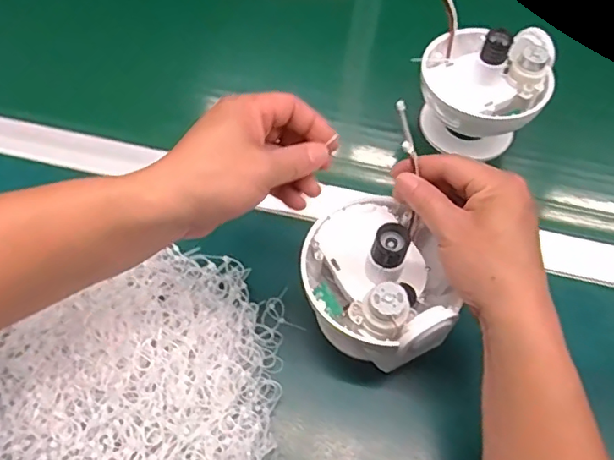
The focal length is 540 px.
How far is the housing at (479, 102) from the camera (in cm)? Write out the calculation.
Edges: (420, 84), (555, 84)
Real size ≈ 12.9 cm
Apparent size = 555 − 420 = 135 px
Depth = focal length × real size ÷ apparent size = 540 × 12.9 ÷ 135 = 51.6 cm
